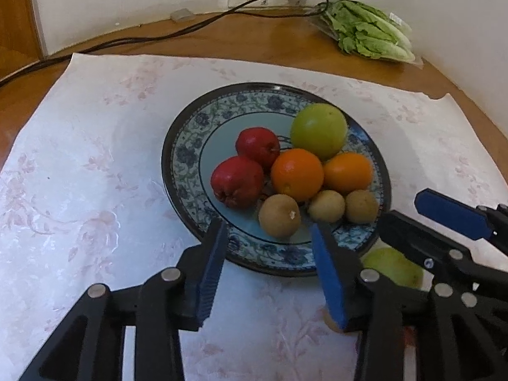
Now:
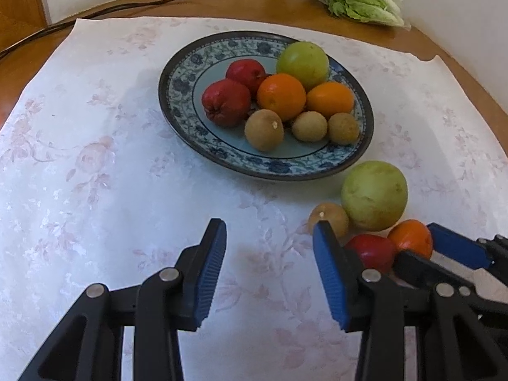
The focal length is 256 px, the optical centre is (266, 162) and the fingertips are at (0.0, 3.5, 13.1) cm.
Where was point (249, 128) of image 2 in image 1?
[264, 217]
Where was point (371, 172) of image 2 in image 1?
[391, 262]
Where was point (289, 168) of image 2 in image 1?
[305, 257]
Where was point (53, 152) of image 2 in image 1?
[50, 224]
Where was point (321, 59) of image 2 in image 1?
[340, 126]
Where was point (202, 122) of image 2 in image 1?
[211, 203]
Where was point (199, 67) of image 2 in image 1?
[205, 129]
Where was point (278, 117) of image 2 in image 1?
[295, 203]
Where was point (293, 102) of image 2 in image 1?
[310, 184]
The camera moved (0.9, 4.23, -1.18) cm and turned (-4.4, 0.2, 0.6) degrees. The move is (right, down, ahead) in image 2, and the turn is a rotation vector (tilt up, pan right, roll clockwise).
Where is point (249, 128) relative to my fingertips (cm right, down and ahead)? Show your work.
Same point in image 1: (264, 217)
Lens distortion: small
Corrected for the turn = (264, 217) rotated by (4.4, -0.2, -0.6) degrees = (264, 197)
Parallax in y = 197 − 128 = 69 px
Pixels from centre = 197 − 162 = 35 px
Depth = (focal length × move down − pixels from centre × move ahead) / parallax = (256 × 4.23 − 35 × (-1.18)) / 69 = (1082.88 − (-41.3)) / 69 = 1124.18 / 69 = 16.3 cm
Right of the camera = (x − centre x) × depth / focal length = (249 − 266) × 16.3 / 256 = -1.1 cm
Down from the camera = (y − centre y) × depth / focal length = (128 − 162) × 16.3 / 256 = -2.2 cm
Offset = (right, down, depth) − fingertips = (-1.1, -2.2, 16.3) − (0.0, 3.5, 13.1) = (-1.1, -5.7, 3.2) cm
Would the fingertips close on that exact spot? no
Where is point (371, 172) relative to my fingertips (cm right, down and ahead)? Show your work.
Same point in image 1: (391, 262)
Lens distortion: too large to triangulate
Estimated depth ≈ 14.1 cm
Right of the camera ≈ 6.2 cm
Down from the camera ≈ 0.6 cm
Offset = (right, down, depth) − fingertips = (6.2, 0.6, 14.1) − (0.0, 3.5, 13.1) = (6.2, -2.9, 1.0) cm
Would the fingertips close on that exact spot? no
